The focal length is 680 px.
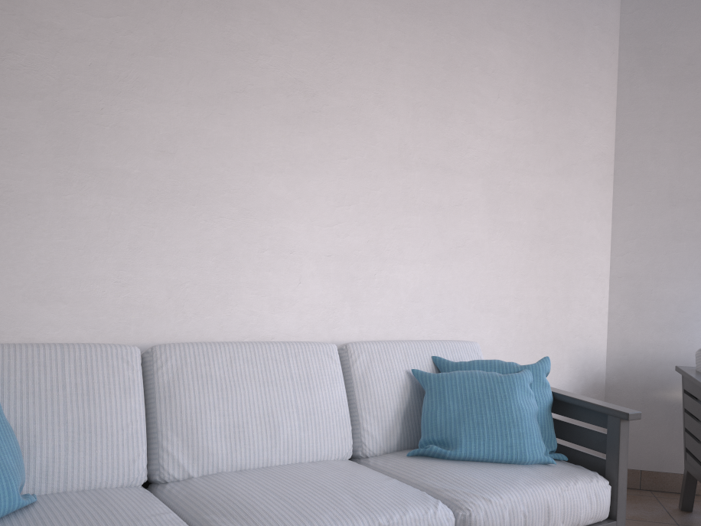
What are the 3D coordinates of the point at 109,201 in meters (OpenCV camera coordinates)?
(-0.74, -0.19, 2.08)

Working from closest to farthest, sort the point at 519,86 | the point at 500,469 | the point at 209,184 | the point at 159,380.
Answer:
the point at 159,380, the point at 500,469, the point at 209,184, the point at 519,86

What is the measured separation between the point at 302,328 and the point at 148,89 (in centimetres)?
96

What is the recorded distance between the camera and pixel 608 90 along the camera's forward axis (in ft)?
11.3

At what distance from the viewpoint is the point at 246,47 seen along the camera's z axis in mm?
2335

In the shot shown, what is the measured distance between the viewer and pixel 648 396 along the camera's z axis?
339 cm

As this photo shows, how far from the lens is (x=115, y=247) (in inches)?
82.4

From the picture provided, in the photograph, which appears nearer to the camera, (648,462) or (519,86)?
(519,86)

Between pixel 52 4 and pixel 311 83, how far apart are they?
875 millimetres

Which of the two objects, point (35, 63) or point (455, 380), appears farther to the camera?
point (455, 380)

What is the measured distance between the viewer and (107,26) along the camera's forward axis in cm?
208

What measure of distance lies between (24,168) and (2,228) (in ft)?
0.59

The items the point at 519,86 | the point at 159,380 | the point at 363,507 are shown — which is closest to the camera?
the point at 363,507

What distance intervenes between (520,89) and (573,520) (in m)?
1.88

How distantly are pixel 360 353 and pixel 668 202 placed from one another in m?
1.99

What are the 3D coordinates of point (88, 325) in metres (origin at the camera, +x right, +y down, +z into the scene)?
(-0.79, 0.19, 2.05)

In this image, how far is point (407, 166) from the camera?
2723 mm

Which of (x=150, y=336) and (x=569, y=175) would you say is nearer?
(x=150, y=336)

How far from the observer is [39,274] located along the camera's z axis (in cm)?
197

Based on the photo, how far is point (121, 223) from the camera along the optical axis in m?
2.10

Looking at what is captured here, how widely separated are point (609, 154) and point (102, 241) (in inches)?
99.9

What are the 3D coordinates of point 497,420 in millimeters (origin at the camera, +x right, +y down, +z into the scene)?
(477, 510, 2186)

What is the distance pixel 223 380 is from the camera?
2025 millimetres
